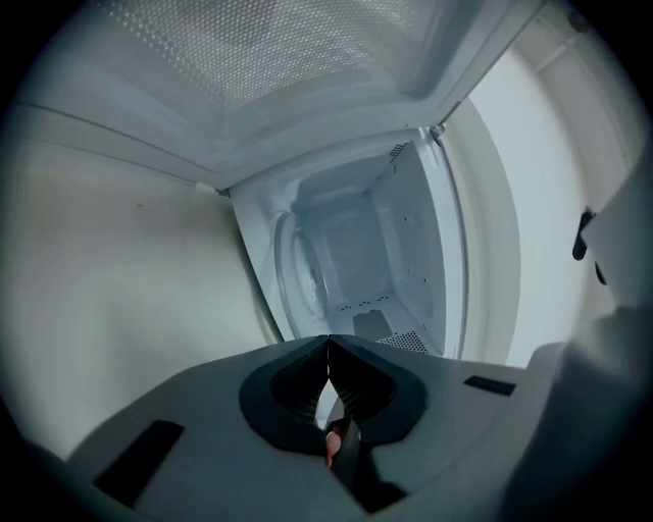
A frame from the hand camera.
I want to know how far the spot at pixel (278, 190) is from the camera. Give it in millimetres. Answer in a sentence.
The camera sees the spot at pixel (278, 190) at a depth of 163 millimetres.
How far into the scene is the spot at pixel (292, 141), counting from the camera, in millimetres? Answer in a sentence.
From the lens, the spot at pixel (292, 141) is about 100 millimetres away.
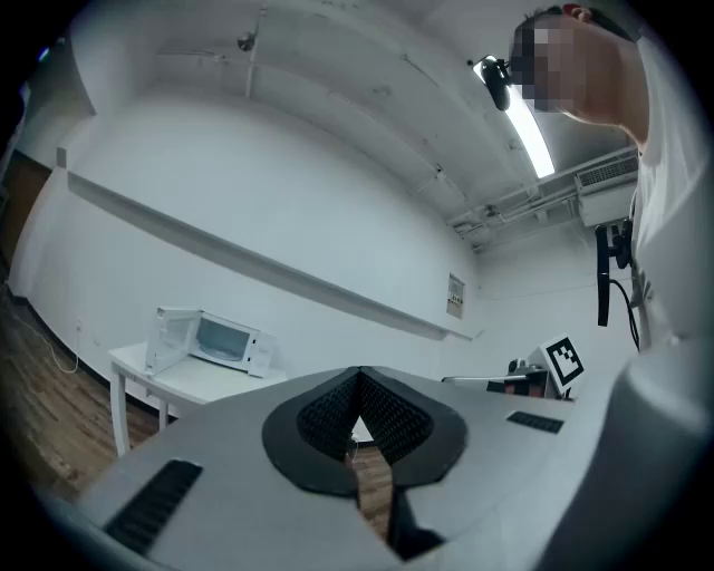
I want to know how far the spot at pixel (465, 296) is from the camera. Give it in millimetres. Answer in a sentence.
The camera sees the spot at pixel (465, 296) at a depth of 2103 millimetres.
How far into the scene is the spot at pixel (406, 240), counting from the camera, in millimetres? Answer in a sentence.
From the lens, the spot at pixel (406, 240) is about 1698 millimetres away.
